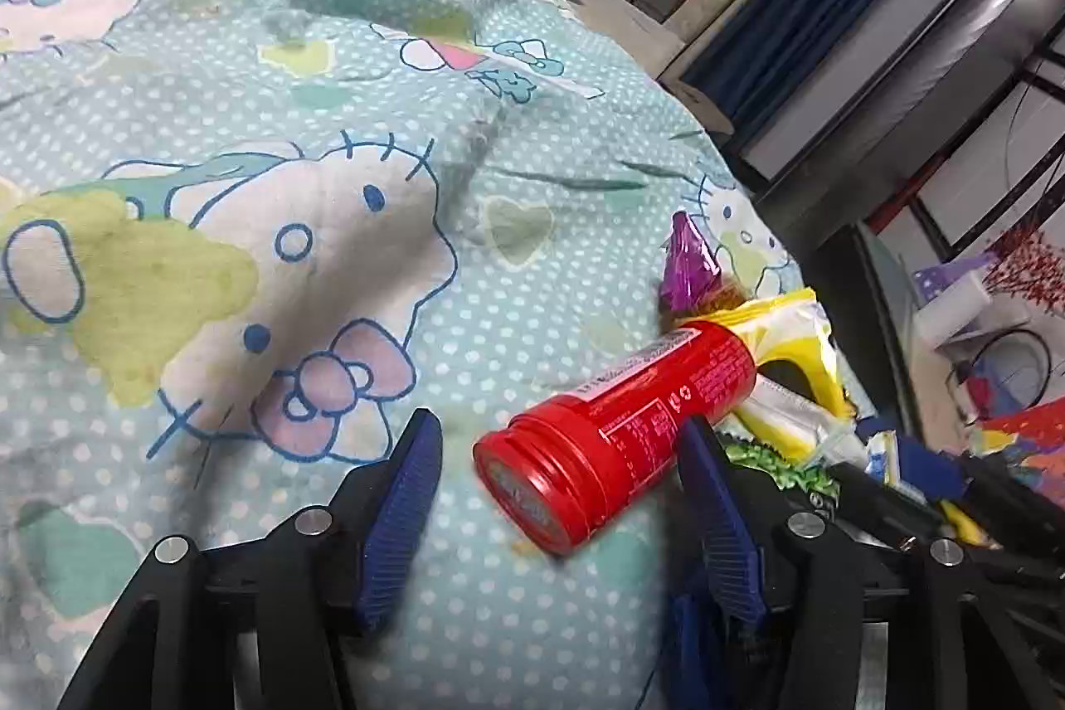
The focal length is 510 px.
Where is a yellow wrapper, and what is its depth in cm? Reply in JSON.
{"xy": [787, 327], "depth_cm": 18.3}
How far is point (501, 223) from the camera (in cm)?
16.4
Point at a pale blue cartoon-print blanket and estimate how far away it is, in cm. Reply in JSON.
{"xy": [230, 207], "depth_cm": 8.1}
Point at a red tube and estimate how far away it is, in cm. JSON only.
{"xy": [566, 465], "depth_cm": 10.5}
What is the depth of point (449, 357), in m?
0.131
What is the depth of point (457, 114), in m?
0.142
